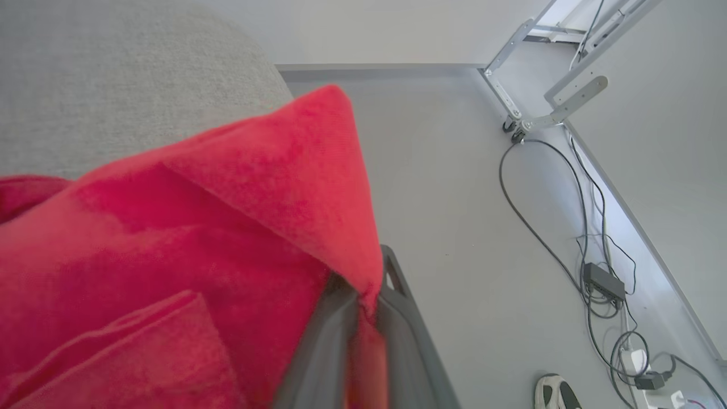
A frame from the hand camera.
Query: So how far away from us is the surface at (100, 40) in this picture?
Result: The camera's distance to the surface at (100, 40) comes out to 21 cm.
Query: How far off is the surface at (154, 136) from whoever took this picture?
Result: The surface at (154, 136) sits 18 cm from the camera.
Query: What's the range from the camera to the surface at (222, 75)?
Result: Measured from the camera, the surface at (222, 75) is 24 cm away.
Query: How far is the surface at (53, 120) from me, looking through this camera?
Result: The depth of the surface at (53, 120) is 16 cm.
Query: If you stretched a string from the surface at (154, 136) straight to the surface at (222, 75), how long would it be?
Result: A straight line from the surface at (154, 136) to the surface at (222, 75) would be 9 cm long.
